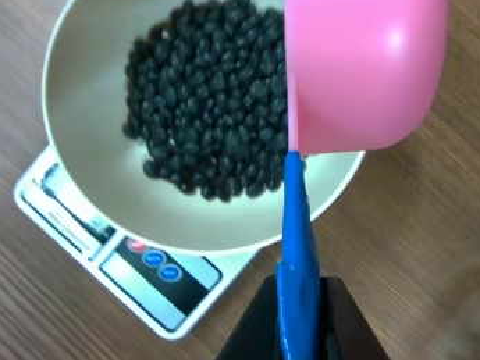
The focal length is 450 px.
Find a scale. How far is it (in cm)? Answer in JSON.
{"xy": [169, 285], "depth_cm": 29.9}
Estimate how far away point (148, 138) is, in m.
0.280
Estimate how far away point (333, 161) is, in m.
0.251
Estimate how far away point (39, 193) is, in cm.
30.4
